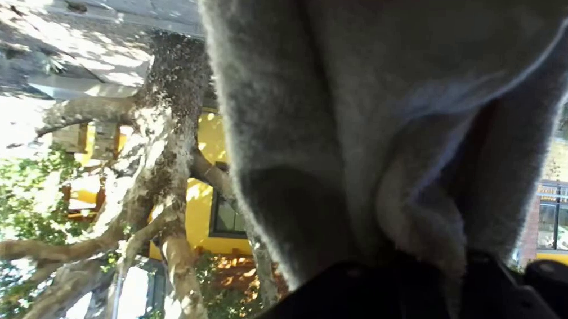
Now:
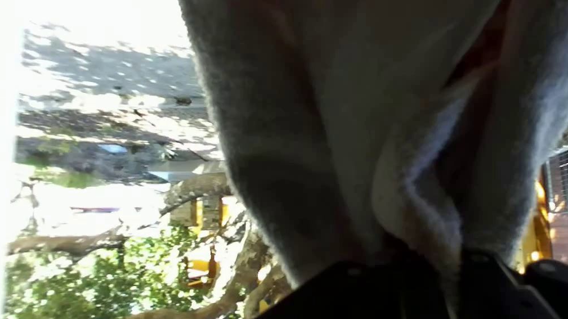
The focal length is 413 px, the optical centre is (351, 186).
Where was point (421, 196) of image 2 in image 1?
moved
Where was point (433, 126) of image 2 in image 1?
moved
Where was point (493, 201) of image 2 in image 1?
moved
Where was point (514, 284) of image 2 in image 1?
on the gripper
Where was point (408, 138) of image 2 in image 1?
moved
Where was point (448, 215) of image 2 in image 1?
moved
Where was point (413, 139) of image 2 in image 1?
moved
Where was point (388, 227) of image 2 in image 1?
moved
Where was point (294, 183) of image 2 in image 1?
moved
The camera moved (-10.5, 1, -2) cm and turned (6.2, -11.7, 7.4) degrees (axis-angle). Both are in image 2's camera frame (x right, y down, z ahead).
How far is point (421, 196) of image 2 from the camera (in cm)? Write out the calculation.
Same point in image 1: it moved, so can't triangulate
Depth ≈ 11.6 cm
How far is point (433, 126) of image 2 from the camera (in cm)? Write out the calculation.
Same point in image 1: it moved, so can't triangulate
Depth ≈ 11.4 cm
